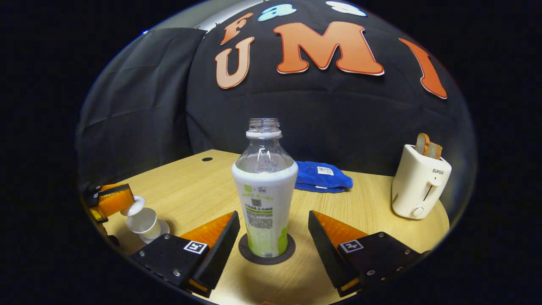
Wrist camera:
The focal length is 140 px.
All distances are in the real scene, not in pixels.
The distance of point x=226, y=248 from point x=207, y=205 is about 255 mm.
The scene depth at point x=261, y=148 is 106 mm.
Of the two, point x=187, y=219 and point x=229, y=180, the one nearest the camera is point x=187, y=219.
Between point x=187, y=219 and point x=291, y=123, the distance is 447 mm.
